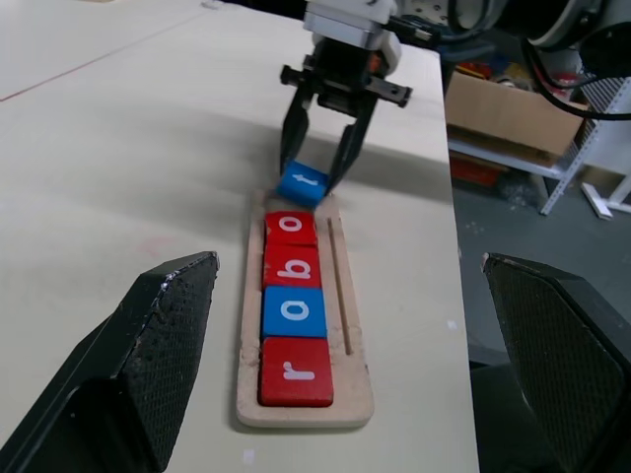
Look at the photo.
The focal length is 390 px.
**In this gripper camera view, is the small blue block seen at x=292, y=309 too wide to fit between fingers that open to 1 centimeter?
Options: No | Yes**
Yes

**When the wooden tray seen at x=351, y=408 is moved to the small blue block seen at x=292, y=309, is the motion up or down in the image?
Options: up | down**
up

